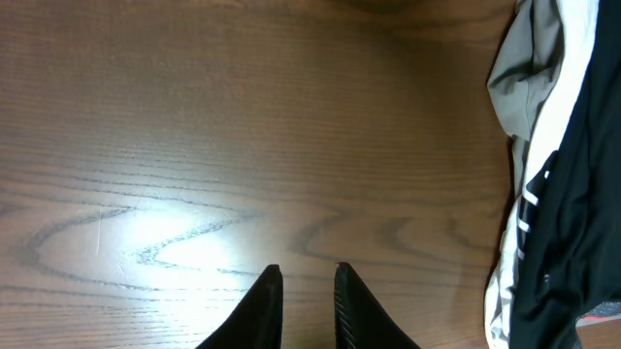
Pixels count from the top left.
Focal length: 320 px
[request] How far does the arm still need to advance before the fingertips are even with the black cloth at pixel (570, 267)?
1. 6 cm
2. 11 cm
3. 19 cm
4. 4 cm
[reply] 3
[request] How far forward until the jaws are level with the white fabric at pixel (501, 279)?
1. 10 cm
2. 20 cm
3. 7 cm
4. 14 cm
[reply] 2
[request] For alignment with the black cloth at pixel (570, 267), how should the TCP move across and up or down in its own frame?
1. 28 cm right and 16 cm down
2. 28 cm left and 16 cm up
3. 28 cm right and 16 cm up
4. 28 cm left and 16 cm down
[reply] 1
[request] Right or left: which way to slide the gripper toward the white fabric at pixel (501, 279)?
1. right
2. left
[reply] 1
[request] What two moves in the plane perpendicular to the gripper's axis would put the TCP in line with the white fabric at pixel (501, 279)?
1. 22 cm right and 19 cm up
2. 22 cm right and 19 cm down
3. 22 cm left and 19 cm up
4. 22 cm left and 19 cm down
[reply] 2
